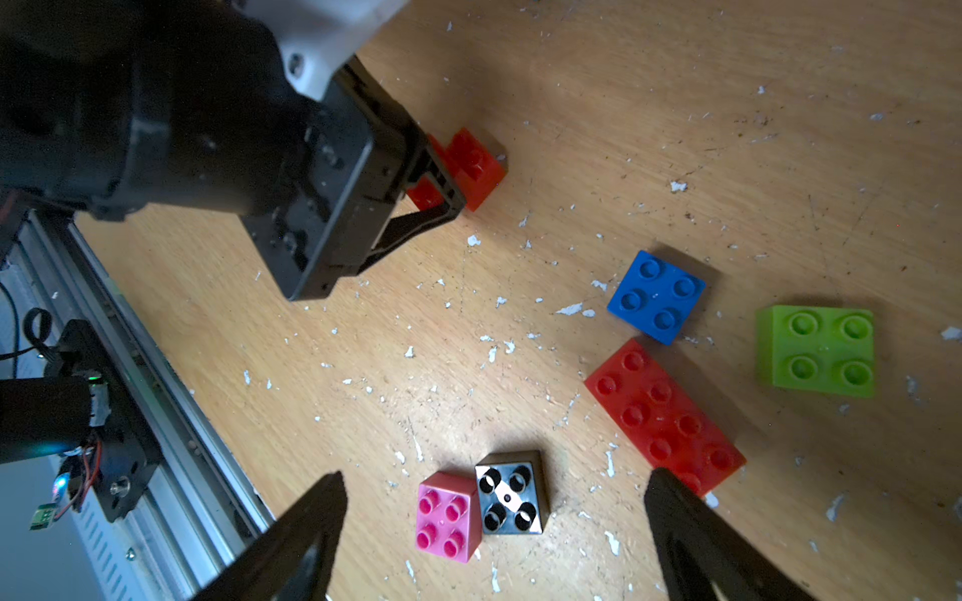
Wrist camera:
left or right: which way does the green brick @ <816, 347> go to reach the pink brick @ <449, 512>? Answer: Left.
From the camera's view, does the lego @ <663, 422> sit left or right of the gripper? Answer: Right.
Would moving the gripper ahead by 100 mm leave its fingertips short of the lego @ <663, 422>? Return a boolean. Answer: False
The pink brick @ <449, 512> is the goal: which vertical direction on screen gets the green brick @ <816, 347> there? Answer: Down.
